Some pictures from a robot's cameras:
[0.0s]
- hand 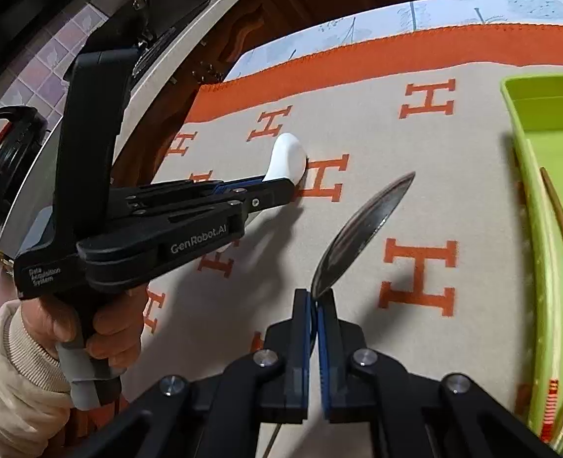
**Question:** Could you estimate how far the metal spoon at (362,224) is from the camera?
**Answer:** Around 4.4 inches.

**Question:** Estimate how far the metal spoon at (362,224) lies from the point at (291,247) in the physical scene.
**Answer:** Around 4.7 inches.

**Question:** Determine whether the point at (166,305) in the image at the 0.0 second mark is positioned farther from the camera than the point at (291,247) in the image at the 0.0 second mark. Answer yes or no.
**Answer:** Yes.

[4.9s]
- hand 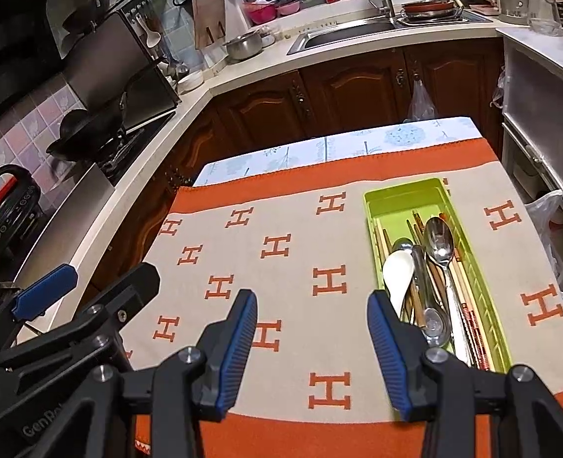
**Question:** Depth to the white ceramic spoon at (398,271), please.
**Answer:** Around 13.5 inches.

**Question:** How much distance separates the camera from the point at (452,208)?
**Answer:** Around 13.5 inches.

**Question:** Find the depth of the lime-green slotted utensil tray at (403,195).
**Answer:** Around 16.3 inches.

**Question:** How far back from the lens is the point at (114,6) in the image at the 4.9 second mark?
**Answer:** Around 32.1 inches.

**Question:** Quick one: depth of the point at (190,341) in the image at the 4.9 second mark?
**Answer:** Around 16.1 inches.

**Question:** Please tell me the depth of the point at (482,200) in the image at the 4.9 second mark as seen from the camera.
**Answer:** Around 15.0 inches.

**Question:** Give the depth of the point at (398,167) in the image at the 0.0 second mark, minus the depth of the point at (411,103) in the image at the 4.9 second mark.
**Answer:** -29.2 inches.

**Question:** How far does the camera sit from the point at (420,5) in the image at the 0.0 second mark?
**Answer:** Around 11.6 inches.

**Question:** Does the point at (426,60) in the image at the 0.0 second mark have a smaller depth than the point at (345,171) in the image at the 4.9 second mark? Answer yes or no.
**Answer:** Yes.

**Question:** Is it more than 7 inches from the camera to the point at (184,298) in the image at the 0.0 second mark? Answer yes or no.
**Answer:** Yes.

